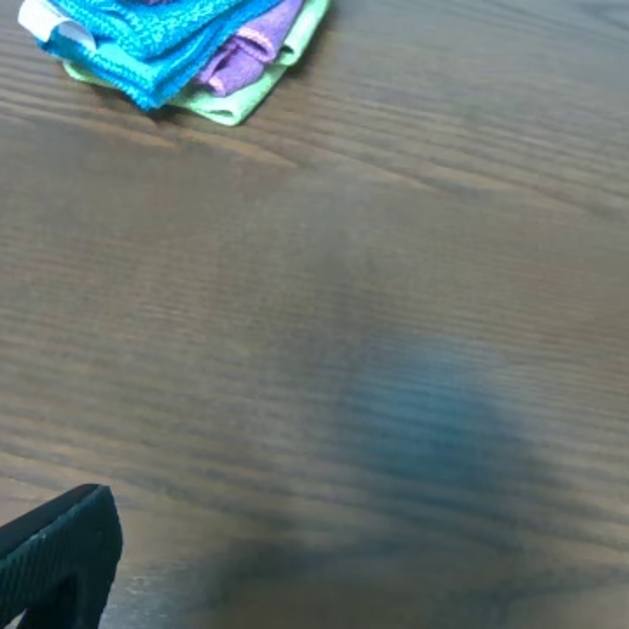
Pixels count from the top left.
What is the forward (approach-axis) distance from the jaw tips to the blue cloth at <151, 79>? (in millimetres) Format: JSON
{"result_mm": 210}
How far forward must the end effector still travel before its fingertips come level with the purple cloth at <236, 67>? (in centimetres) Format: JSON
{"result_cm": 25.2}
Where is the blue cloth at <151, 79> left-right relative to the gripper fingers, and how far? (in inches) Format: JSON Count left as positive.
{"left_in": 4.0}
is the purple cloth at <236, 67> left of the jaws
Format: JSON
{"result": true}
